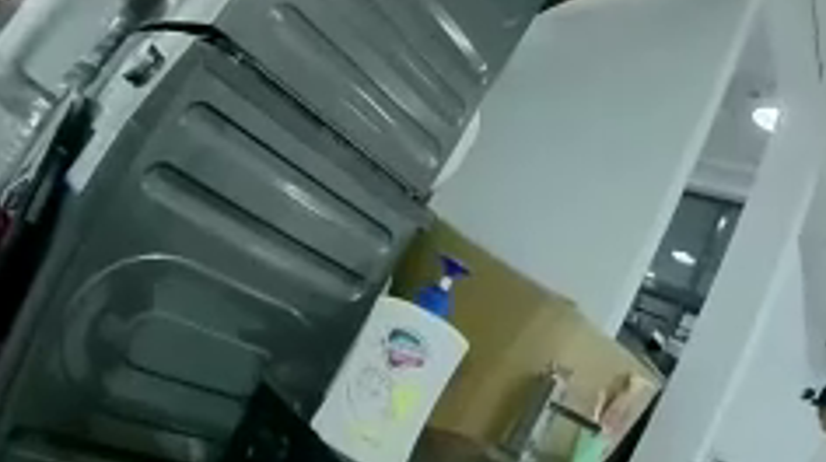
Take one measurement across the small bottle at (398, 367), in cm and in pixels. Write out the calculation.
Actual span ≈ 20.0 cm
Edge pixels: (351, 456), (455, 261)
Apparent span = √((455 − 351)² + (456 − 261)²) = 221 px
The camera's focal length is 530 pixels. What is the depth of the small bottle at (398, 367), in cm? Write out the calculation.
Depth = focal length × actual span ÷ apparent span = 530 × 20.0 ÷ 221 = 48.0 cm
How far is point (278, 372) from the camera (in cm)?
82.3
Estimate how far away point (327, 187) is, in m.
0.81
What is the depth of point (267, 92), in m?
0.69
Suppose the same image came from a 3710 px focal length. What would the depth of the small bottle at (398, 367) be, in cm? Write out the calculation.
Depth = focal length × actual span ÷ apparent span = 3710 × 20.0 ÷ 221 = 335.7 cm
